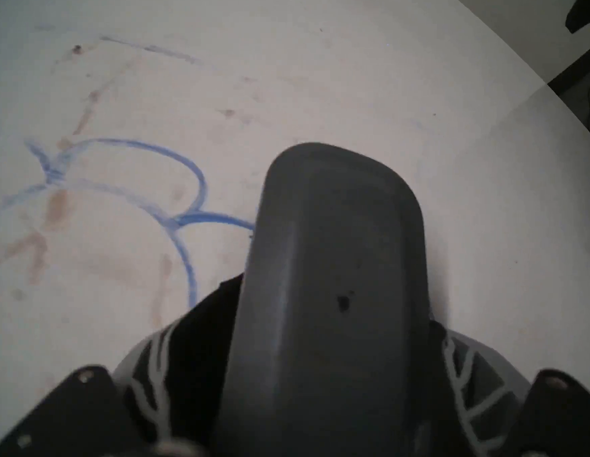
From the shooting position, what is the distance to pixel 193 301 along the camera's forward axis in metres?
0.102

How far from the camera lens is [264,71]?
171 millimetres

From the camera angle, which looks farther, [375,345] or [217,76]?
[217,76]

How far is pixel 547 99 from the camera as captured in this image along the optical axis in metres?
0.487

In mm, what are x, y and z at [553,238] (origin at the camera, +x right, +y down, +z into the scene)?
(220, 8, 247)

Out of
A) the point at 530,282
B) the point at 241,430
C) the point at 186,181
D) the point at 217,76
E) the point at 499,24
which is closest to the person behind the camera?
the point at 241,430

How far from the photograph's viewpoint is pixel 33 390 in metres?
0.073

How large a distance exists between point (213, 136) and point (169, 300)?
70 millimetres

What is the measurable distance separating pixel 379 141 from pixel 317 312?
0.136m

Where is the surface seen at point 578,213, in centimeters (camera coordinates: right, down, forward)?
(31.1, -1.8, 30.8)

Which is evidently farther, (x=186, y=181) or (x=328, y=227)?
(x=186, y=181)

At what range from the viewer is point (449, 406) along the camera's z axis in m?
0.071

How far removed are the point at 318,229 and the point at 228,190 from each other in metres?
0.048

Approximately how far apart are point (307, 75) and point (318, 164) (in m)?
0.102

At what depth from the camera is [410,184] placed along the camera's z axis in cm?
18.3

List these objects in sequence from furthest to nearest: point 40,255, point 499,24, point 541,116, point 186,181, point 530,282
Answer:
1. point 499,24
2. point 541,116
3. point 530,282
4. point 186,181
5. point 40,255

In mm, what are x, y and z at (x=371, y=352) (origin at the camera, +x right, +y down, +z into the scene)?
(20, 33, 83)

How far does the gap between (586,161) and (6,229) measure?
2.164 feet

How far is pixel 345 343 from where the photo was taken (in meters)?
0.082

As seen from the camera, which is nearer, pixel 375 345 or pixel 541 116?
pixel 375 345

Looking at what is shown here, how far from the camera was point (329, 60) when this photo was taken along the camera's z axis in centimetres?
20.6

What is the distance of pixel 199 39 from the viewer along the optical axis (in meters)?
0.160

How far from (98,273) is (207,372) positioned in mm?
45
